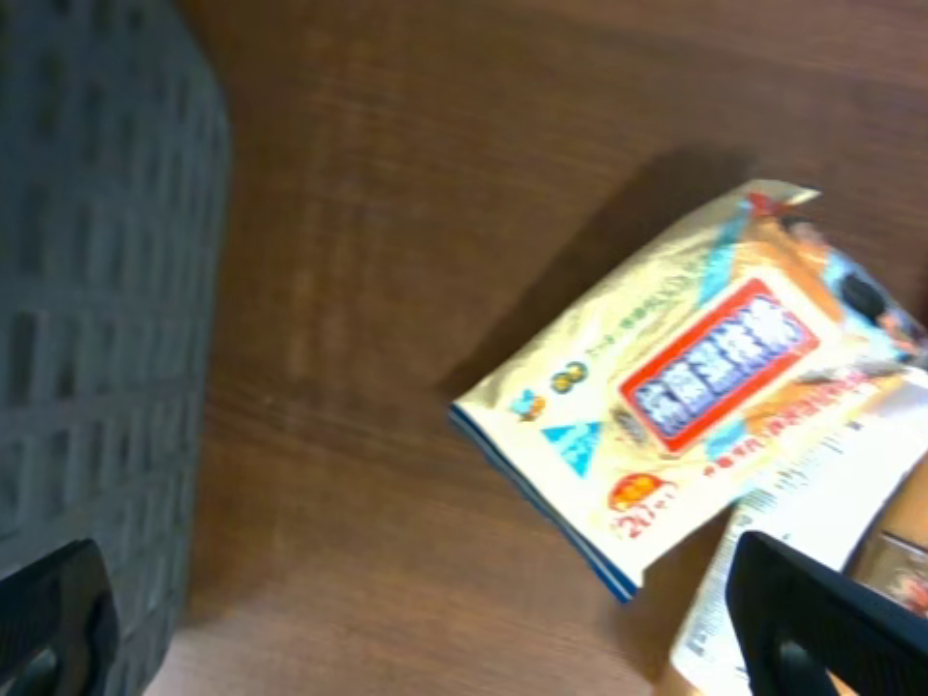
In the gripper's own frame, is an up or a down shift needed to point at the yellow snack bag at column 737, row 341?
Down.
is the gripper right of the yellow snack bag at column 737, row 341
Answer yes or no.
No.
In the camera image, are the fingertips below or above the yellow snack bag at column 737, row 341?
Below.
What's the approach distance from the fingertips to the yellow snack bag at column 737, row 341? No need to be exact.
20 cm.
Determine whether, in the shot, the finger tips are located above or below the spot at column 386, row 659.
Above.
